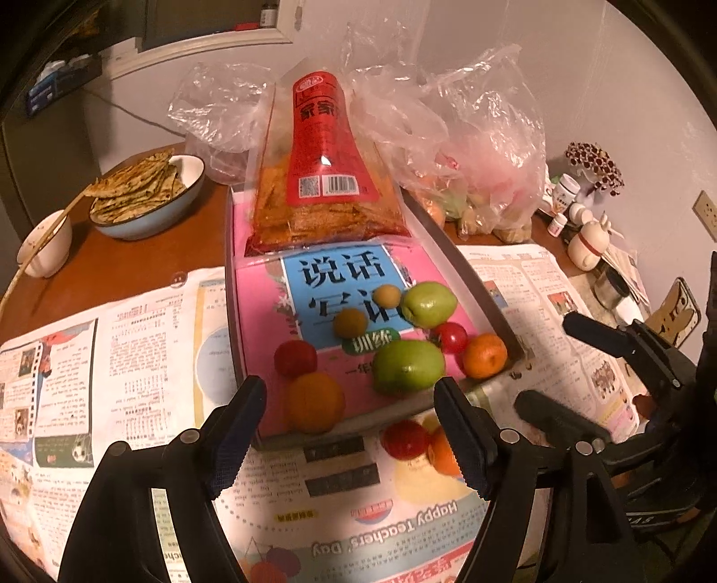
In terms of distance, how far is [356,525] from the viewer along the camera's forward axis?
14.7cm

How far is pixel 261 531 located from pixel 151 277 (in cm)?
26.7

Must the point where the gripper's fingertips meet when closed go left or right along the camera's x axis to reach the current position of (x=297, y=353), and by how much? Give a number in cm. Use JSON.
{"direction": "left", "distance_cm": 3.8}

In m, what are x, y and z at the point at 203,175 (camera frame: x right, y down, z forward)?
(-0.199, -0.175, 0.298)

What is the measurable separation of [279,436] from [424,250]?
9.83 inches

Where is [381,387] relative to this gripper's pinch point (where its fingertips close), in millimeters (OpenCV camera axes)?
(19, 20, 54)

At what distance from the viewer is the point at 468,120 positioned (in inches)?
9.62

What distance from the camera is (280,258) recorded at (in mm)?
271

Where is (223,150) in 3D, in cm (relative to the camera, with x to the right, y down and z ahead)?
(-18.1, -21.9, 31.2)

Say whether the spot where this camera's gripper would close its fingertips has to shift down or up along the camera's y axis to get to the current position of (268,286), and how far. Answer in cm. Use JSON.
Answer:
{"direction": "up", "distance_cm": 5.3}

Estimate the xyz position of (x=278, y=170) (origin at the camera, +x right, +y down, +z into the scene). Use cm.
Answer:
(-7.9, -14.6, 26.3)

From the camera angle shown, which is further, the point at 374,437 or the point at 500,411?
the point at 500,411

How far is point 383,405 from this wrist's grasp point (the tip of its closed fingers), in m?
0.079

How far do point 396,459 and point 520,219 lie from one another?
352mm

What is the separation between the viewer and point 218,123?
0.948 ft

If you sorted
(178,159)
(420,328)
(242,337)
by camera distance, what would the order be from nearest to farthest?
(242,337)
(420,328)
(178,159)

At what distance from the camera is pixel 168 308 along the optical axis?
0.740ft

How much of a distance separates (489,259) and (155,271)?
1.369 ft

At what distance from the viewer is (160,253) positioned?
0.875ft

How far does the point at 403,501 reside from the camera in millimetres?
162

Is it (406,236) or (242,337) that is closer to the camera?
(242,337)

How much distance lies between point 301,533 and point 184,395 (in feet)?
0.446

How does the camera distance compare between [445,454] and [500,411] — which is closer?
[445,454]

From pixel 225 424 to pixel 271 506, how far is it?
4.72 inches

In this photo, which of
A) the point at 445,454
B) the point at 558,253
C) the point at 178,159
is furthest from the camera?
the point at 558,253

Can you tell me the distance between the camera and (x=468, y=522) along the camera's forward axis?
152 mm

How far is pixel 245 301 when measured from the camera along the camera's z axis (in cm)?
23.3
